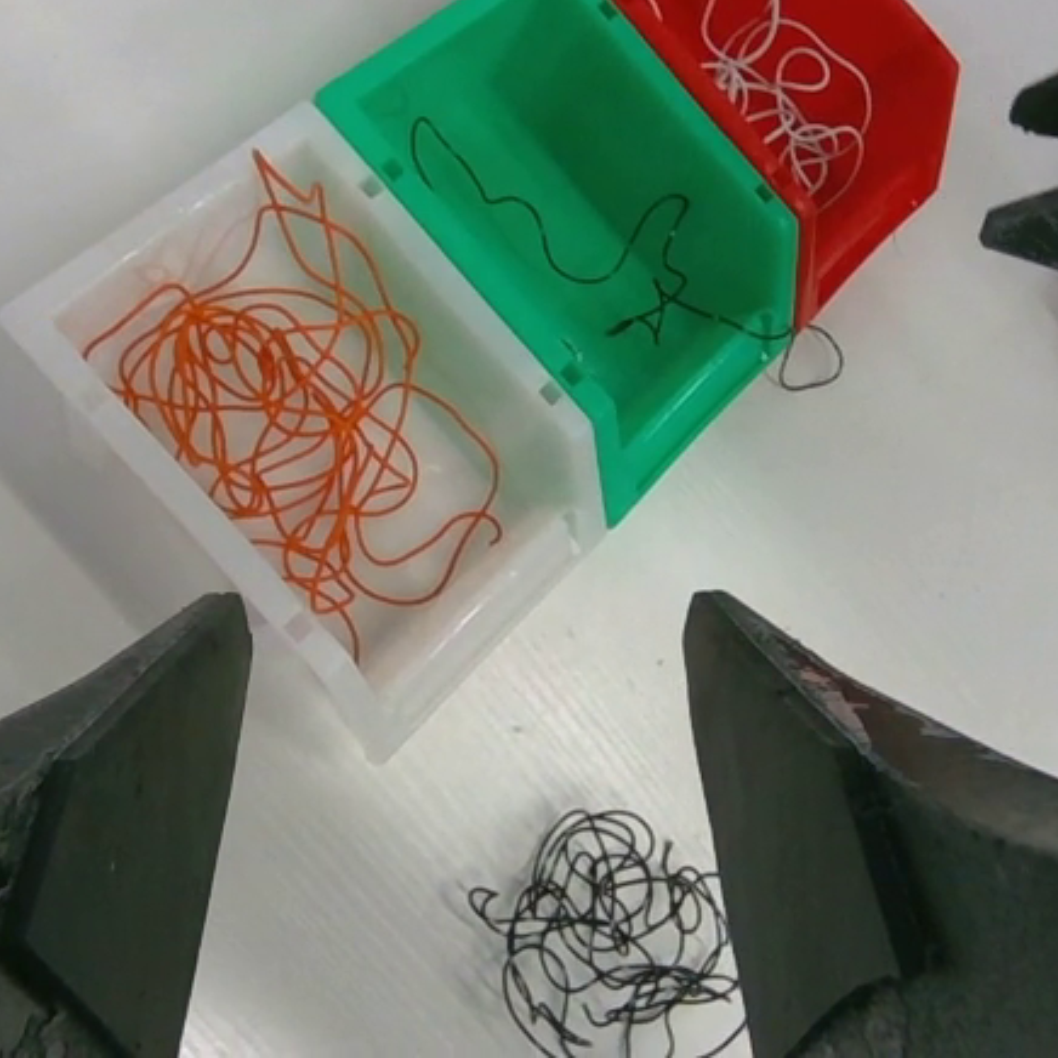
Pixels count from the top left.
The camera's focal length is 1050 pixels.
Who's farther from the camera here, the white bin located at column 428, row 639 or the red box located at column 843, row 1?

the red box

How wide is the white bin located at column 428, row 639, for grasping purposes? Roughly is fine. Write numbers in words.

twelve centimetres

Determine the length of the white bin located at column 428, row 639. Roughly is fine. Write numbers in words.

eighteen centimetres

